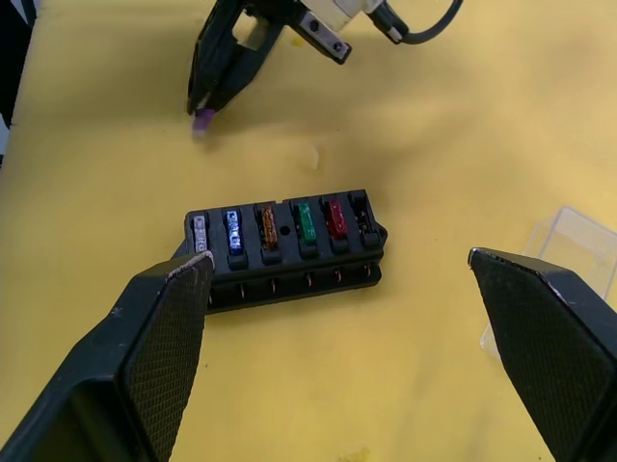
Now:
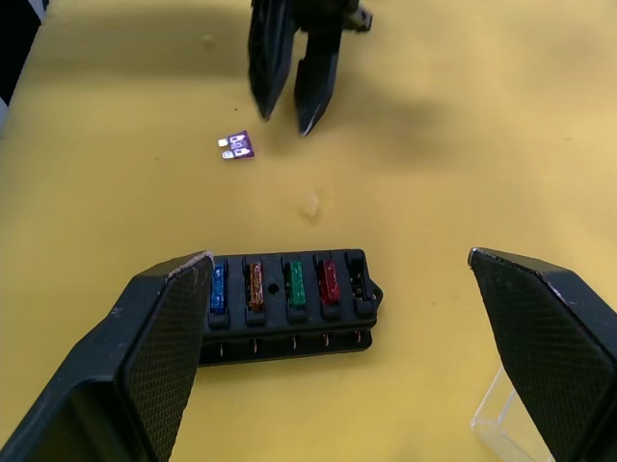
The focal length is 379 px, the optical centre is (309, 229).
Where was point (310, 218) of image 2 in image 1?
[313, 170]
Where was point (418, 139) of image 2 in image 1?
[411, 88]
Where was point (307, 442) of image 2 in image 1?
[328, 370]
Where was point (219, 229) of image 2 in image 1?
[227, 188]
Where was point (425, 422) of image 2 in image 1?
[437, 344]
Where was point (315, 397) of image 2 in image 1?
[333, 331]
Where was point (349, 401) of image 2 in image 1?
[365, 332]
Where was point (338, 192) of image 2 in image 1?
[337, 144]
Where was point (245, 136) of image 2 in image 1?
moved
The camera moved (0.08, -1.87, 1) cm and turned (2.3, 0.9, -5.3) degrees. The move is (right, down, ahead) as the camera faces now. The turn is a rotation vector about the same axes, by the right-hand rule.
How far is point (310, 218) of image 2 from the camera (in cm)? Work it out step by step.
Match in image 1: (313, 170)
Lens distortion: small
With the camera's turn undone = (313, 170) rotated by (-2.3, -0.9, 5.3) degrees = (312, 186)
Parallax in y = 186 - 218 = -32 px
Pixels from centre = 186 - 229 = -43 px
Depth = (focal length × move down - pixels from centre × move ahead) / parallax = (379 × (-1.87) - (-43) × 1) / (-32) = (-708.73 - (-43)) / (-32) = -665.73 / (-32) = 20.8 cm
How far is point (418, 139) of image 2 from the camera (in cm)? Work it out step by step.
Match in image 1: (411, 88)
Lens distortion: small
With the camera's turn undone = (411, 88) rotated by (-2.3, -0.9, 5.3) degrees = (415, 115)
Parallax in y = 115 - 139 = -24 px
Pixels from centre = 115 - 229 = -114 px
Depth = (focal length × move down - pixels from centre × move ahead) / parallax = (379 × (-1.87) - (-114) × 1) / (-24) = (-708.73 - (-114)) / (-24) = -594.73 / (-24) = 24.8 cm
